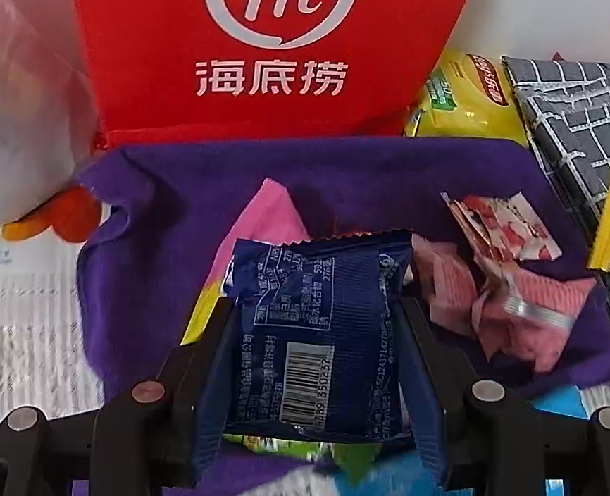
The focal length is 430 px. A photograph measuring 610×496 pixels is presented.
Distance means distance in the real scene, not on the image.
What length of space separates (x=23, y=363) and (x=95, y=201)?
12.8 cm

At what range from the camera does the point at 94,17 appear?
185mm

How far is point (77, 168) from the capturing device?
0.281 m

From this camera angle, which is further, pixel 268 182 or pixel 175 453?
pixel 268 182

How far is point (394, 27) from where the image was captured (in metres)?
0.231

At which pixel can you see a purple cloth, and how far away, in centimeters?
(156, 203), 27.3 centimeters

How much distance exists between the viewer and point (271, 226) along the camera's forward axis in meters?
0.232

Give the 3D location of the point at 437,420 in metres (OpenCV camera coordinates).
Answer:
(0.023, 0.031, 0.070)

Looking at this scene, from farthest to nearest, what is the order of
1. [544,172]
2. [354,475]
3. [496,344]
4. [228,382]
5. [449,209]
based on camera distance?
[544,172]
[449,209]
[496,344]
[354,475]
[228,382]

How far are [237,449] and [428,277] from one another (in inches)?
6.15

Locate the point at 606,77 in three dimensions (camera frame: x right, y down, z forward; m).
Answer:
(0.350, -0.188, 0.383)

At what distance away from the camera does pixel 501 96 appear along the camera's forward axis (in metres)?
0.364

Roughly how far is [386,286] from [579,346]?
241mm

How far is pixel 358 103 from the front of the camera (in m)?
0.282

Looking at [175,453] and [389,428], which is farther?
[389,428]

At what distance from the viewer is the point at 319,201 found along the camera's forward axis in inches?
12.28

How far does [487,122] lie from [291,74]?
196 millimetres

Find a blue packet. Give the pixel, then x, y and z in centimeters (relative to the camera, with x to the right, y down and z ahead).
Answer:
[318,330], at (0.3, 2.1, 10.9)

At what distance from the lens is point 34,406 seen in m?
0.211
